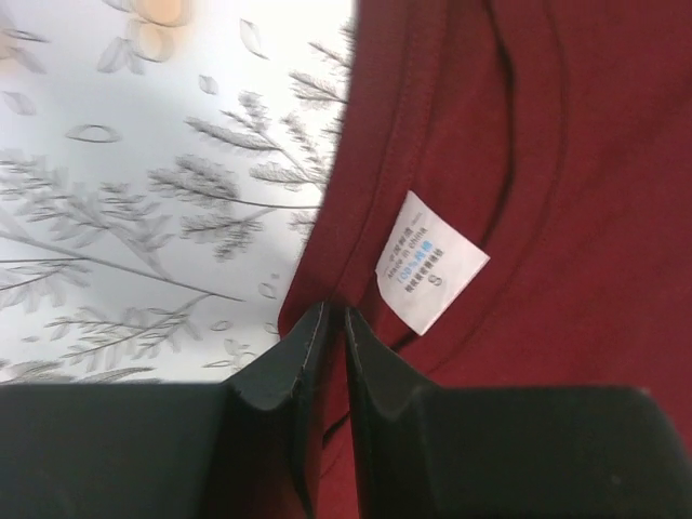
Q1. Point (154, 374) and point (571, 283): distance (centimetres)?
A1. 16.4

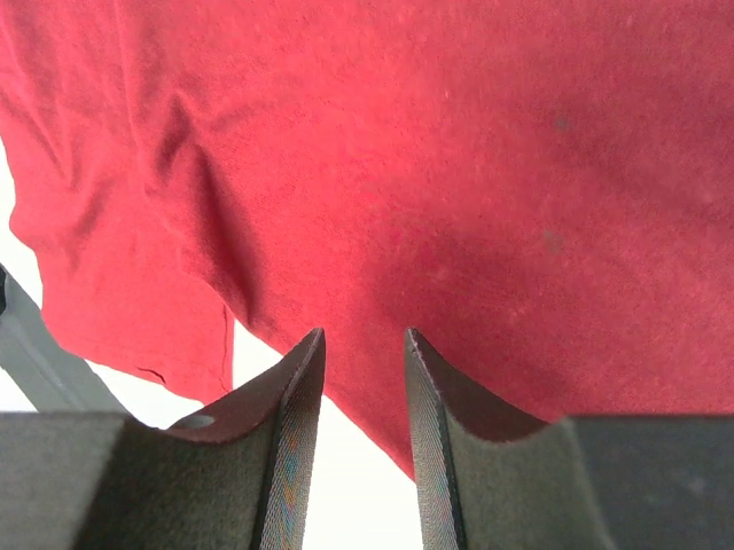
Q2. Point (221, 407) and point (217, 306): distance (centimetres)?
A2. 14.9

